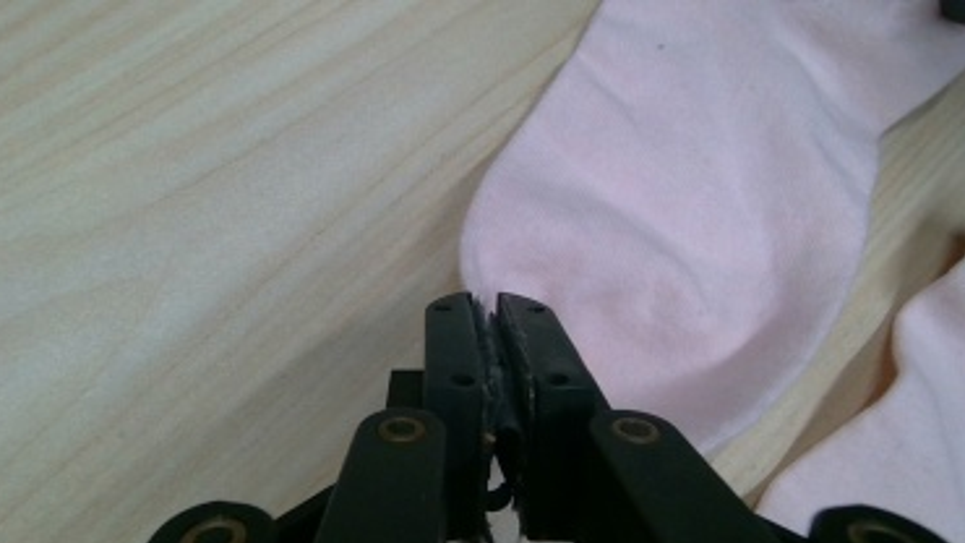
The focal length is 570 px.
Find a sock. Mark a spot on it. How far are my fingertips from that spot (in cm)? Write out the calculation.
Where the fingertips would meet: at (484, 351), depth ≈ 11.4 cm
Sock: at (668, 215), depth ≈ 12.1 cm
Ahead = object depth - fingertip depth = 12.1 - 11.4 = 0.7 cm
Right of the fingertips ≈ 4.0 cm
Down from the fingertips ≈ -2.8 cm
Total distance = √(ahead² + right² + down²) = √(0.7² + 4.0² + (-2.8)²) = 4.9 cm
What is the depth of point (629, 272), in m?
0.11
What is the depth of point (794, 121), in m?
0.14
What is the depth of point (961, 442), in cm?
13.1
